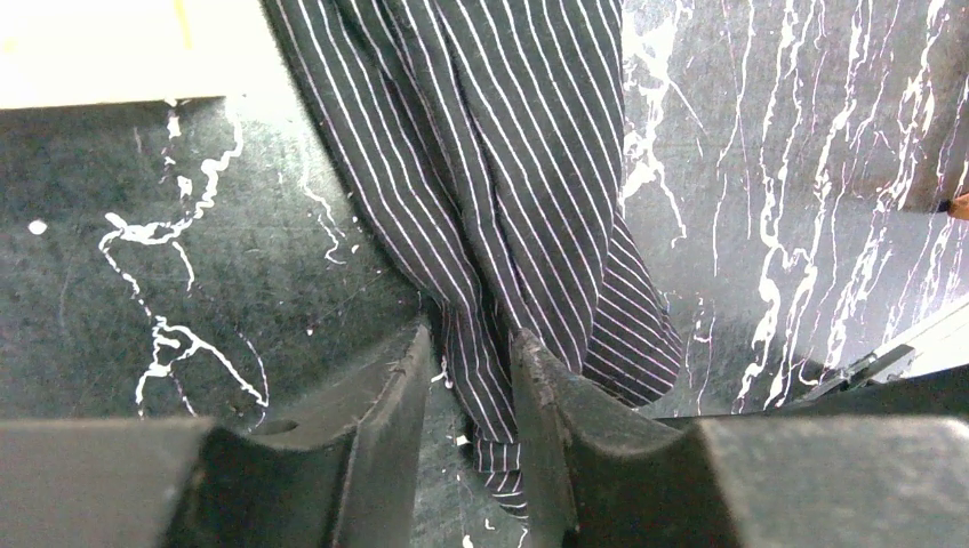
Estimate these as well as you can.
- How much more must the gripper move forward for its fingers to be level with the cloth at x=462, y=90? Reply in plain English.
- Looks like 2.1 in.
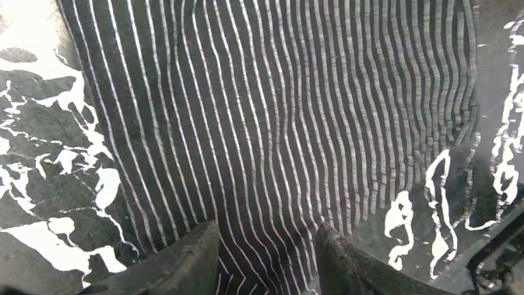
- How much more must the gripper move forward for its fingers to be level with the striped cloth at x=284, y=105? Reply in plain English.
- Looks like 1.7 in.
